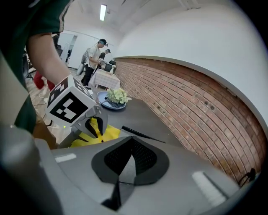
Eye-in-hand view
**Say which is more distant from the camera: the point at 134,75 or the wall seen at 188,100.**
point at 134,75

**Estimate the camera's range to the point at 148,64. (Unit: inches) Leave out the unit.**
40.9

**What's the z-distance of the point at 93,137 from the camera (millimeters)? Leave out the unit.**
178

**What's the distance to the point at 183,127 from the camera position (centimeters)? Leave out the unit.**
52.1

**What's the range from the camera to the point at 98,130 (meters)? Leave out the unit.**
0.218

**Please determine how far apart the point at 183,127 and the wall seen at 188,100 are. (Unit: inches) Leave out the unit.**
10.9

